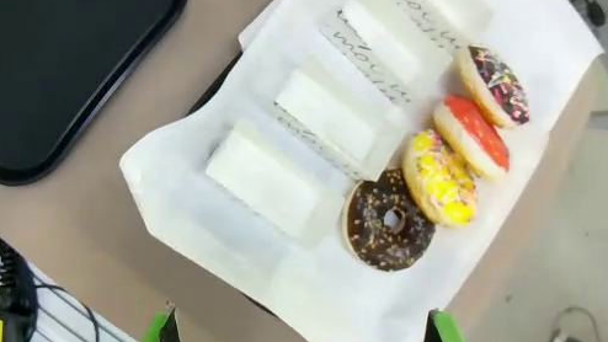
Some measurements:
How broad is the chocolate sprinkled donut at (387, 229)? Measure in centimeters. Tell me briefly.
The real-world width of the chocolate sprinkled donut at (387, 229) is close to 6.9 centimeters.

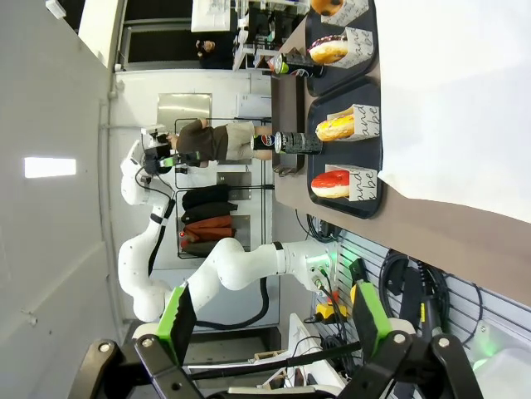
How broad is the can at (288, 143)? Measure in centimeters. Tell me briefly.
The real-world width of the can at (288, 143) is close to 4.8 centimeters.

